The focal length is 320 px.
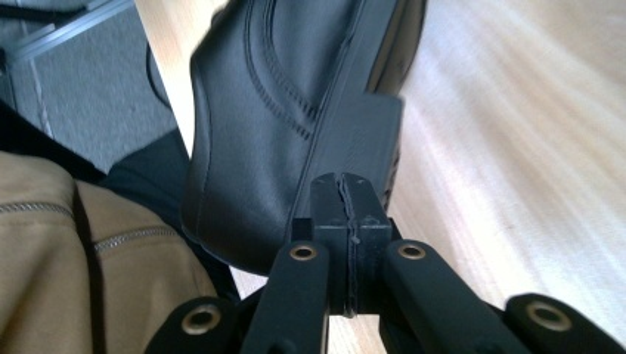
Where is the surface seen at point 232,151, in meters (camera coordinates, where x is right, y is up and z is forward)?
(-0.034, 0.011, 0.138)

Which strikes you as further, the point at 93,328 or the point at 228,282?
the point at 228,282

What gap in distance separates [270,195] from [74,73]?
3.789 ft

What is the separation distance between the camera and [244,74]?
13.5cm

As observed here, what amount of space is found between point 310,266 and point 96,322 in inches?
7.87

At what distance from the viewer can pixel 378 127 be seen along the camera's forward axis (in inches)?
4.05

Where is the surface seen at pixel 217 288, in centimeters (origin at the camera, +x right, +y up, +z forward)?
(-7.9, -9.4, 26.8)

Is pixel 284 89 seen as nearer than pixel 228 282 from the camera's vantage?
Yes

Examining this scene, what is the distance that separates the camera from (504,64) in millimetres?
200

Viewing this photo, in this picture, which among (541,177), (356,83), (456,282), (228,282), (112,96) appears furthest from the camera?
(112,96)

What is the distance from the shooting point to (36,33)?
1.04m

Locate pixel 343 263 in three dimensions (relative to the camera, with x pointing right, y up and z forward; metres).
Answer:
(0.008, -0.021, 0.079)

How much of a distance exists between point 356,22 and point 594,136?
16.4 cm

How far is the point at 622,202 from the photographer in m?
0.17

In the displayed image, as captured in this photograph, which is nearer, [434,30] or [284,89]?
[284,89]

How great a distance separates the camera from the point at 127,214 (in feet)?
0.84

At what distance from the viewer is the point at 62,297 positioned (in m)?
0.18

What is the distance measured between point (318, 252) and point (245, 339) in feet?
0.09

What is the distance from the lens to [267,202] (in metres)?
0.12

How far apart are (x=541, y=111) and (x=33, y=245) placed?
0.977 feet

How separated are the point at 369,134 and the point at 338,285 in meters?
0.05

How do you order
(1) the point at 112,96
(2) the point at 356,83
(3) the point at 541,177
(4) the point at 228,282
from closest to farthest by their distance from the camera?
(2) the point at 356,83, (3) the point at 541,177, (4) the point at 228,282, (1) the point at 112,96

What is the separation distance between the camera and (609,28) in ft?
0.63
